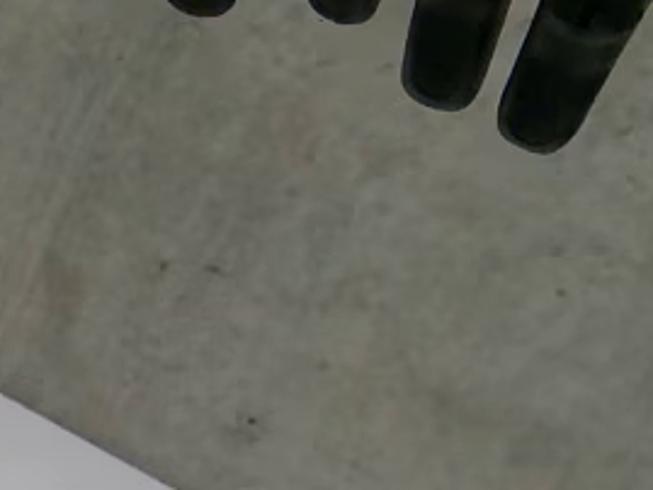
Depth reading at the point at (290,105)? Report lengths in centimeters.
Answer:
69.7 cm.
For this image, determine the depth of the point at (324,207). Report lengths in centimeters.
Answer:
69.8 cm.
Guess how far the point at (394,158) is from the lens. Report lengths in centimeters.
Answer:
69.2 cm.
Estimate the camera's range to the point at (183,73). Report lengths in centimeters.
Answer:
70.3 cm.
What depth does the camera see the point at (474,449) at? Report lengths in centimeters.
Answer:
69.8 cm.
